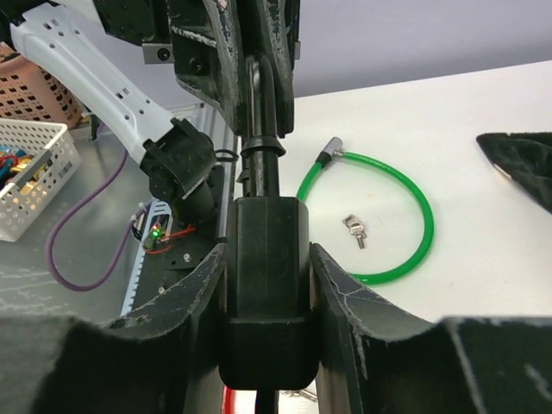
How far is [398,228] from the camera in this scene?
19.23 inches

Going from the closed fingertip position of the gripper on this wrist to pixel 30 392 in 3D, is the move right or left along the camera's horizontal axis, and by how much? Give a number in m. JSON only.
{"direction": "left", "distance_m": 0.019}

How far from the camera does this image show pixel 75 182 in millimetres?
662

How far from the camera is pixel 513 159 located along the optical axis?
20.57 inches

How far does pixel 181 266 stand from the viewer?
49.2cm

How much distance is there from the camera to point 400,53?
70.9 cm

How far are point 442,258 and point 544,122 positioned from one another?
31.6cm

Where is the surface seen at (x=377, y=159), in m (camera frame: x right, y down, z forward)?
(0.158, -0.074, 0.581)

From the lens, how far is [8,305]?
502 millimetres

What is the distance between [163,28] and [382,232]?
382 millimetres

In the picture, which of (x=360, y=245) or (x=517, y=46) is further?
(x=517, y=46)

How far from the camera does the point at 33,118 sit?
73.6cm

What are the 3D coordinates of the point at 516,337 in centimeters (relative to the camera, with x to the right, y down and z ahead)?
(2.2, 1.2, 3.3)

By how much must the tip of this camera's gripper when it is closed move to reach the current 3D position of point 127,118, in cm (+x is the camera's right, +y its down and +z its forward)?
(-16.9, -11.9, 27.9)

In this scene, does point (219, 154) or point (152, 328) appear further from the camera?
point (219, 154)

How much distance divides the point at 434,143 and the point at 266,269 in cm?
54.7

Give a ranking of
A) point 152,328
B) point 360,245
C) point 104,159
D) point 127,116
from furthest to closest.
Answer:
point 104,159 > point 360,245 > point 127,116 > point 152,328

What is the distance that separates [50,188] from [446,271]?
2.039 feet

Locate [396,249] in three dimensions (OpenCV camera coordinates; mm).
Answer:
(151, 54, 468)

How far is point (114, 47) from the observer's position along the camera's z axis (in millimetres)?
691

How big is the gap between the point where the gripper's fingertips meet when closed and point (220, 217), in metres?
0.404

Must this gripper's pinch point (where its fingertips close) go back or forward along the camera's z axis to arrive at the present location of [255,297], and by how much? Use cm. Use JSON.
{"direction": "back", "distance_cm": 3.8}

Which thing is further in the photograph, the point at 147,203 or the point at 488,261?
the point at 147,203

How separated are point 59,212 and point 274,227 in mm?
613

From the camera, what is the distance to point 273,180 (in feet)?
0.410

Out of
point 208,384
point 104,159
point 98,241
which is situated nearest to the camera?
point 208,384

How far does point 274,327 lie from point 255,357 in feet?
0.033
